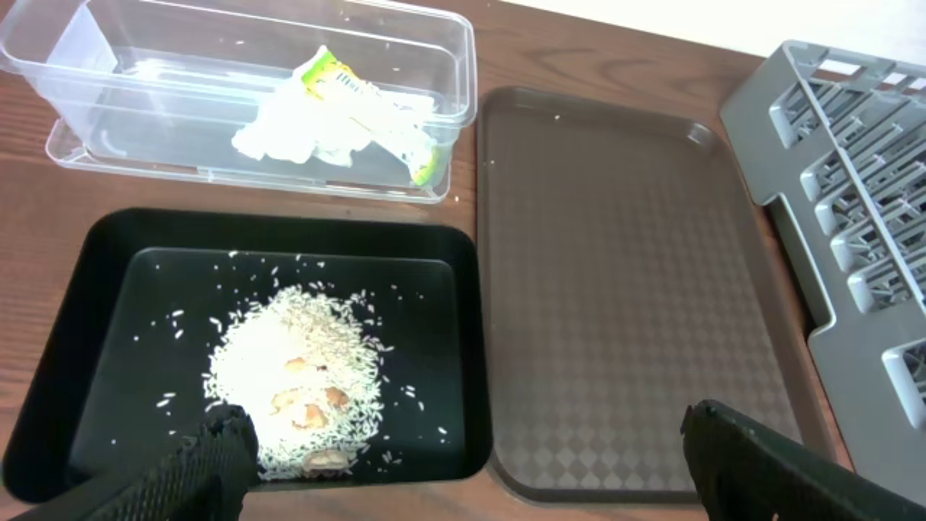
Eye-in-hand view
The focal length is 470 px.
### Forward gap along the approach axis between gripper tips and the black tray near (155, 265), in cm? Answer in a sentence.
Along the gripper's pointing direction, the black tray near (155, 265) lies ahead of the fingertips by 24.2 centimeters.

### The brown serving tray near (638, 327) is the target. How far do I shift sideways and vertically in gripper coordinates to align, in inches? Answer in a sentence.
Aligning the claw with the brown serving tray near (638, 327) in the gripper's frame takes 6.0 inches right and 6.4 inches down.

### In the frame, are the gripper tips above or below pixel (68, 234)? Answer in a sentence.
The gripper tips appear below pixel (68, 234) in the frame.

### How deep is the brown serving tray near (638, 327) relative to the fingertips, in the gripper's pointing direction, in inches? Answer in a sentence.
Only counting the approach direction, the brown serving tray near (638, 327) is forward of the fingertip plane by 10.8 inches.

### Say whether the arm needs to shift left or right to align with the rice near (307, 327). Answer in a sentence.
With respect to the fingers, the rice near (307, 327) is located on the left.

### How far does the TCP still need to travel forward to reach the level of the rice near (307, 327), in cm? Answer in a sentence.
Only counting the approach direction, the rice near (307, 327) is forward of the fingertip plane by 21.8 centimeters.

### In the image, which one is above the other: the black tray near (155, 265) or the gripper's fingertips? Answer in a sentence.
The black tray near (155, 265) appears above the gripper's fingertips in the image.

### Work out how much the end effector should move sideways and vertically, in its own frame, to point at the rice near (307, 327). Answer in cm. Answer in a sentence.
Aligning the claw with the rice near (307, 327) in the gripper's own frame takes 11.7 centimeters left and 12.4 centimeters down.

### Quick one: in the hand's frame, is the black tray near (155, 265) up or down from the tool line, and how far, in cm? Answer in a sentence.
The TCP, moving up or down in gripper coordinates to center on the black tray near (155, 265), needs to go 8.5 centimeters down.

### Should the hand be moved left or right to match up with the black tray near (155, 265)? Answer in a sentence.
From the hand's current position, the black tray near (155, 265) is to the left.

